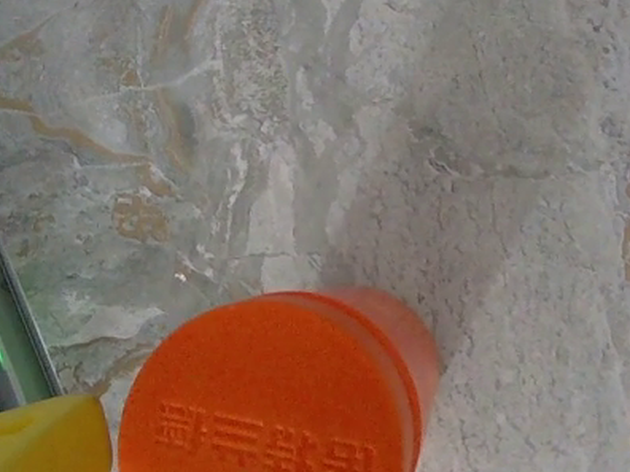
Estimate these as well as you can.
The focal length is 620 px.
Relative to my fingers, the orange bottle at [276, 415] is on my left.
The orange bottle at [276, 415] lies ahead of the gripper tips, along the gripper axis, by 0.6 inches.
